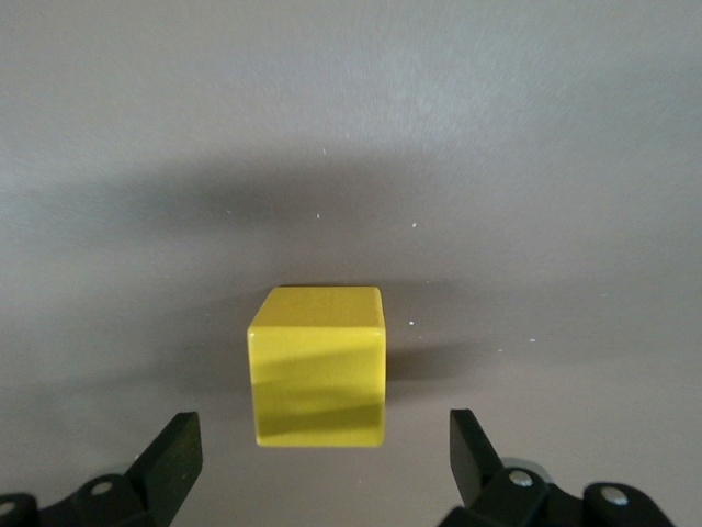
- Guess how far point [66, 265] is from the lens. [m]
- 0.196 meters
- What's the distance from my viewpoint to point [649, 144], in m?
- 0.180 meters
- Of point [541, 427] and point [189, 23], which has the smaller depth?
- Point [189, 23]
- Distance of point [619, 260] from camera < 0.09 meters? Write 1 for yes and 0 for no.
- 0
- Tell me how far it is between point [66, 265] and point [541, 427]. [m]
- 0.246 meters
